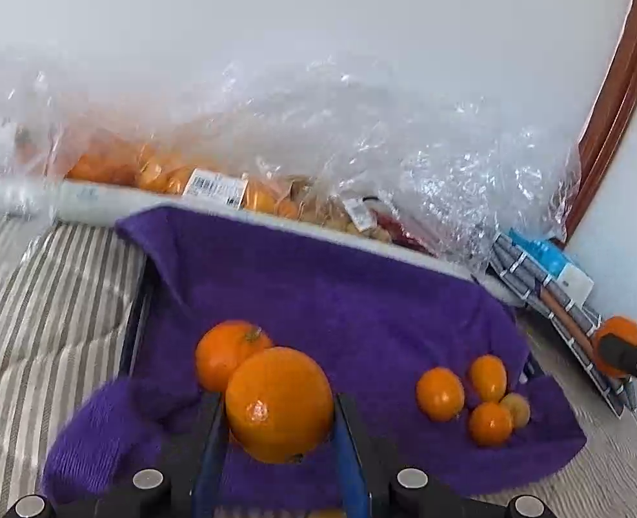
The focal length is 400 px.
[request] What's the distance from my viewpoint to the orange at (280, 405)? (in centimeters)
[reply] 9.9
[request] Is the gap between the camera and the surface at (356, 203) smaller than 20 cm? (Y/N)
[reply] N
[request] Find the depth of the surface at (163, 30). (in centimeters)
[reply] 34.8
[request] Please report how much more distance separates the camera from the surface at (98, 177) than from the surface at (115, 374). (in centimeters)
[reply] 12.8
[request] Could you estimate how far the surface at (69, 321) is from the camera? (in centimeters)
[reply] 20.3
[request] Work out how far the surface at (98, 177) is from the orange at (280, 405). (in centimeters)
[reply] 31.0
